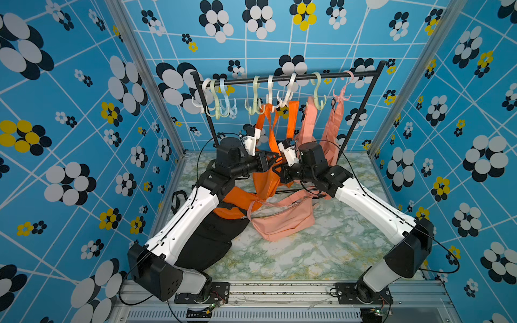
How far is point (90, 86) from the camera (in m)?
0.619
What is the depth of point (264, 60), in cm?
86.8
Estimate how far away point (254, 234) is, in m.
0.896
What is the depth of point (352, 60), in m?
0.863
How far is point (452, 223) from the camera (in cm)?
73.6
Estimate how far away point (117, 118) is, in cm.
73.8
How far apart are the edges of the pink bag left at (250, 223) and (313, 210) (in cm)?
28.7
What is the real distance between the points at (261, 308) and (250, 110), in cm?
72.5
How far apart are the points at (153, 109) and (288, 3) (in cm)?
75.0
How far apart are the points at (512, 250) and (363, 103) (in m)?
0.615
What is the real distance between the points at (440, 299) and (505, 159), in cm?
54.3
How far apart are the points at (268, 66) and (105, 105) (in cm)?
64.7
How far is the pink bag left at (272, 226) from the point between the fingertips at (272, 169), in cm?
27.7
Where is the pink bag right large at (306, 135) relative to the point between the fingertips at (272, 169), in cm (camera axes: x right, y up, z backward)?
13.6, 13.3, -2.4
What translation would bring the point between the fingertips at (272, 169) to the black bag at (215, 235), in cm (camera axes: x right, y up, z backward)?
-24.8, -29.5, -11.9
